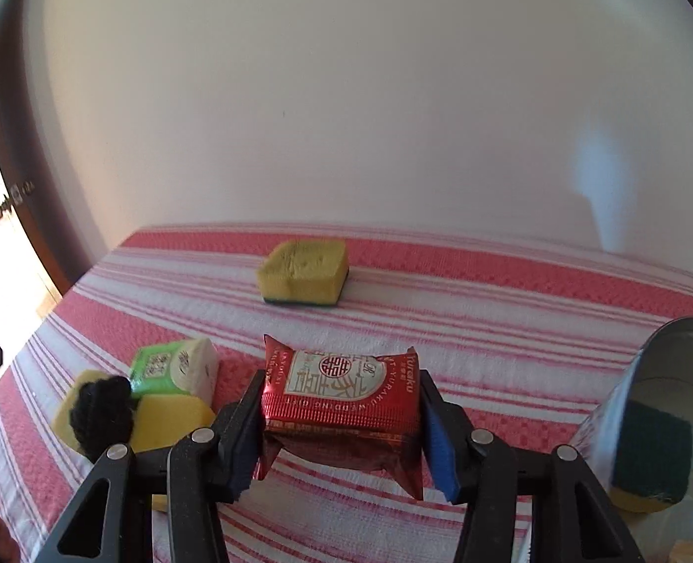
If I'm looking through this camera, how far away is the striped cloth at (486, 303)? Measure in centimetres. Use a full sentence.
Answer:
The z-distance from the camera to the striped cloth at (486, 303) is 19.9 cm.
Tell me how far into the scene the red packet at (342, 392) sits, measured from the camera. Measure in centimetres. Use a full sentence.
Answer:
The distance between the lens and the red packet at (342, 392) is 9.0 cm.
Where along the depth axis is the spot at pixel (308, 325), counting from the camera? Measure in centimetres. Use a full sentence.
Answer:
The distance from the camera to the spot at pixel (308, 325) is 20.5 cm.
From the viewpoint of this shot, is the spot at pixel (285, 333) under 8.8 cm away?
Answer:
No
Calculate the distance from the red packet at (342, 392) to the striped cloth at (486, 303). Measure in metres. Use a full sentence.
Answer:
The actual distance between the red packet at (342, 392) and the striped cloth at (486, 303) is close to 0.149 m.
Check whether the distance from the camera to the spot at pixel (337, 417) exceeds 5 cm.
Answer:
Yes
